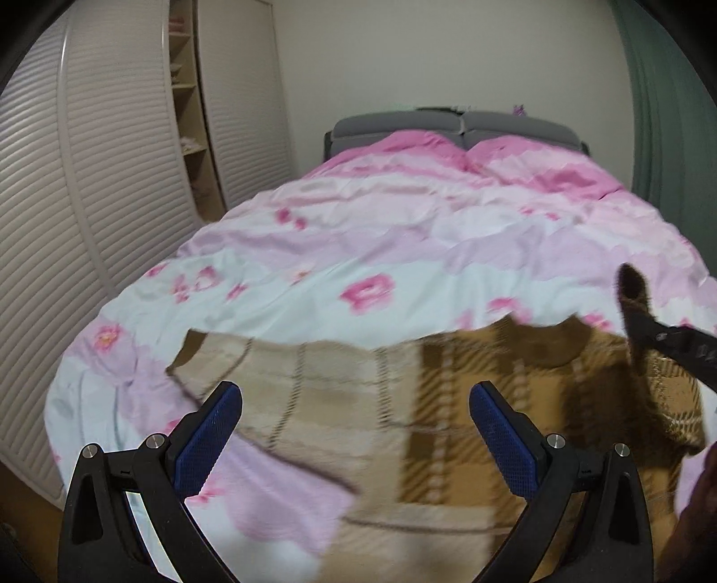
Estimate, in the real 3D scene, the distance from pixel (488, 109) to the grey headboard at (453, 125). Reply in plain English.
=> It comes to 407 mm.
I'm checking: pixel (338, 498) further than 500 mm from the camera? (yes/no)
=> no
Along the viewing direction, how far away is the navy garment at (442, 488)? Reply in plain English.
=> This photo doesn't show any navy garment.
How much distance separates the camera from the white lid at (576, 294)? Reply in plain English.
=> No white lid in view, so I can't say.
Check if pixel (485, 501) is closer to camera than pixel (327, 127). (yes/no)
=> yes
